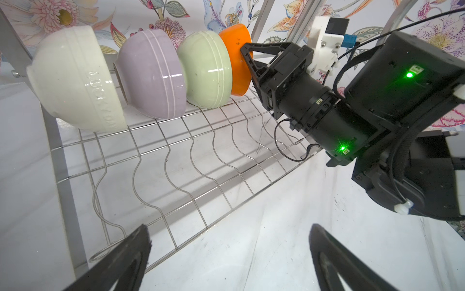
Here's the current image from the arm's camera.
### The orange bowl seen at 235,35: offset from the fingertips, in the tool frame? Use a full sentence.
The hand-frame displacement from the fingertips to the orange bowl seen at 235,35 is 0.012 m to the right, 0.112 m up and 0.248 m forward.

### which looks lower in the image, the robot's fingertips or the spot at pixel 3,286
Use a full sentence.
The spot at pixel 3,286 is lower in the image.

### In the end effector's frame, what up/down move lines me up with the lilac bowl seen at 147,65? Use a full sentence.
The up/down offset of the lilac bowl seen at 147,65 from the tool axis, in gripper coordinates, is 0.077 m up.

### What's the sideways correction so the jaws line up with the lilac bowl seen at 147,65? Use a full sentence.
The lateral shift required before the jaws line up with the lilac bowl seen at 147,65 is 0.092 m to the left.

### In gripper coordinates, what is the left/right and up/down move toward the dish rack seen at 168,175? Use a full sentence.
In the gripper's own frame, pointing the fingers straight at the dish rack seen at 168,175 calls for a shift of 0.093 m to the left and 0.069 m down.

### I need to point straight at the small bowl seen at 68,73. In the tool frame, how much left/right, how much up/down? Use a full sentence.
Aligning the claw with the small bowl seen at 68,73 in the gripper frame takes 0.147 m to the left and 0.073 m up.

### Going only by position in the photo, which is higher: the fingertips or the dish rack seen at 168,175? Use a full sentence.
The dish rack seen at 168,175 is higher in the photo.

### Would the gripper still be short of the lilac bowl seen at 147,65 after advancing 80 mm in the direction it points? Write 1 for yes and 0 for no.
1

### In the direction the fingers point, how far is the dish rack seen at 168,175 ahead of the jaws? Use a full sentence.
Only counting the approach direction, the dish rack seen at 168,175 is forward of the fingertip plane by 0.144 m.

